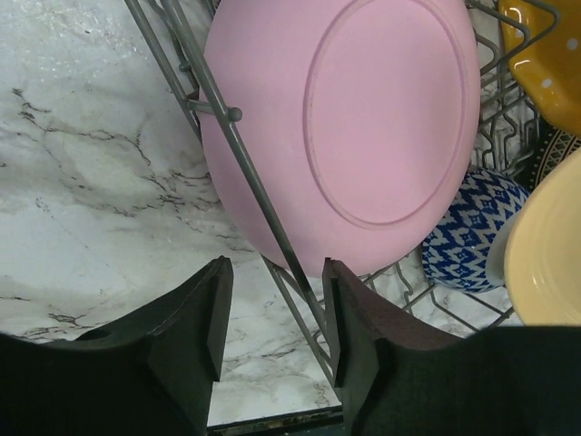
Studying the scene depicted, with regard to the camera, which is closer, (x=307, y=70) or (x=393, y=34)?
(x=307, y=70)

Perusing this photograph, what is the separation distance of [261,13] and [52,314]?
195 mm

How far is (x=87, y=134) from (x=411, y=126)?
17.1cm

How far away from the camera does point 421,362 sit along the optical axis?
0.045m

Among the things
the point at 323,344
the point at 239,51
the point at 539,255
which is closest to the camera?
the point at 239,51

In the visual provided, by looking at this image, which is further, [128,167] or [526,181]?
[526,181]

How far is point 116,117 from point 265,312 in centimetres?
16.7

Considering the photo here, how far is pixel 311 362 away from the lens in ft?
1.033

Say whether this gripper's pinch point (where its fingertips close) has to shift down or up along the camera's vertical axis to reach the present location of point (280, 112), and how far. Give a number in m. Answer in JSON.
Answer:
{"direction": "up", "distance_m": 0.066}

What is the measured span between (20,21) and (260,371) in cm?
26.7

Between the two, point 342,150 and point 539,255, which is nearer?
point 342,150

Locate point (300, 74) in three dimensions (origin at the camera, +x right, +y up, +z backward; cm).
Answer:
(0.3, 6.3, -15.3)

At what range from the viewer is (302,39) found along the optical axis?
0.150 m

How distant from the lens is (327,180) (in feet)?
0.572

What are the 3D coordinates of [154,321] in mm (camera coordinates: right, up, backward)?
(-32, -23, -82)

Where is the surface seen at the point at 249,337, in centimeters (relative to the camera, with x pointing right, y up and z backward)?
(-3.4, -8.8, -27.2)

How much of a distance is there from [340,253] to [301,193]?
4.7cm

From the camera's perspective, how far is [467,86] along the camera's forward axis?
0.214m

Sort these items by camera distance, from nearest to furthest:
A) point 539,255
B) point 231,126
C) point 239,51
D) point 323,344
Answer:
point 231,126, point 239,51, point 539,255, point 323,344

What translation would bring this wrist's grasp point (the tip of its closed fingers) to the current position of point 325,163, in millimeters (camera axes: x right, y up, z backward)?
(22, 47, -22)

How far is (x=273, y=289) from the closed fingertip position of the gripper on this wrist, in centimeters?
12.2

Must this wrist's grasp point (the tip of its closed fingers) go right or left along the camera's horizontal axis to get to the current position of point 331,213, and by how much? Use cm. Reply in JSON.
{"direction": "right", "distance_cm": 2.6}

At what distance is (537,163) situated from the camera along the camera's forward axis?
0.335m

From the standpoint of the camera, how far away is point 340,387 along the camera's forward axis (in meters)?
0.112

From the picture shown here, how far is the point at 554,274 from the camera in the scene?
0.690 ft

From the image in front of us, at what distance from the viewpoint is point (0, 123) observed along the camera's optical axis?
0.161 m

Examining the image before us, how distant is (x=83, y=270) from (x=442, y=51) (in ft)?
0.776
